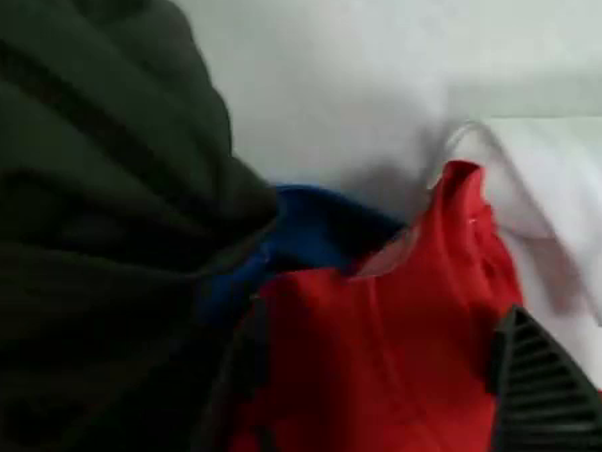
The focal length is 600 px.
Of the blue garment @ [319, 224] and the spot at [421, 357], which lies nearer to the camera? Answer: the spot at [421, 357]
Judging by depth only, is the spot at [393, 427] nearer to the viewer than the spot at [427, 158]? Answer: yes
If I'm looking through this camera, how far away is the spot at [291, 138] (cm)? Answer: 17.2 cm
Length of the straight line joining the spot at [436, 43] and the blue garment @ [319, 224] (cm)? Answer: 5.8 cm
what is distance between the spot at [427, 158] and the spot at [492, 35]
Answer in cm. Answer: 3.6 cm
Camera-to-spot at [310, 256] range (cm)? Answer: 17.0 cm
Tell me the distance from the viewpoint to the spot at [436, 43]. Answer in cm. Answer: 16.3 cm
